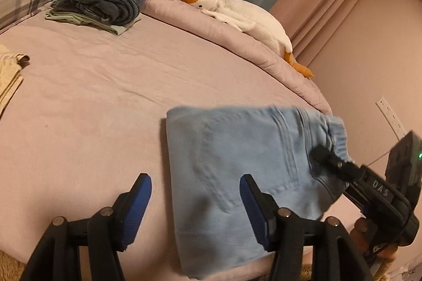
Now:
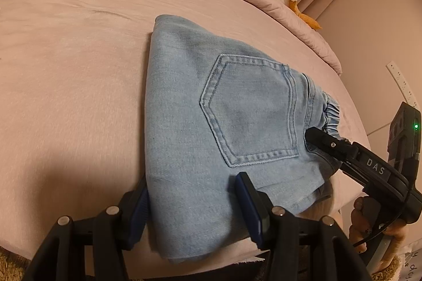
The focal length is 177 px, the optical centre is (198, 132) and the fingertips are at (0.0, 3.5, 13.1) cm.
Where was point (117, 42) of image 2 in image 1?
[148, 127]
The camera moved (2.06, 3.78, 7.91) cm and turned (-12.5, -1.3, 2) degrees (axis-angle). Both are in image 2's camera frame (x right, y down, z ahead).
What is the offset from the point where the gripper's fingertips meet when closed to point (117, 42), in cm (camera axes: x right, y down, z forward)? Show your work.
Same point in image 1: (148, 127)
Lens distortion: too large to triangulate
Depth by eye ~ 15.3 cm
Right of the camera ~ -8.4 cm
Down from the camera ~ -9.3 cm
From the fingertips = (right, down, depth) - fingertips = (-8.4, -9.3, 15.3) - (0.0, 3.5, 13.1) = (-8.4, -12.8, 2.2) cm
Is that point where the fingertips would close? no
